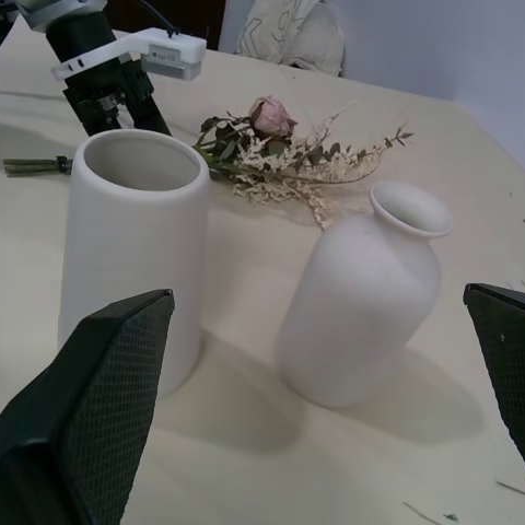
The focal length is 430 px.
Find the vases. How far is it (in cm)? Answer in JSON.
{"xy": [133, 253], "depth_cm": 18.5}
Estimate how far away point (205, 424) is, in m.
0.253
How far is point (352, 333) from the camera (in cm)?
23.1
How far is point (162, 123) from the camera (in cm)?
37.1
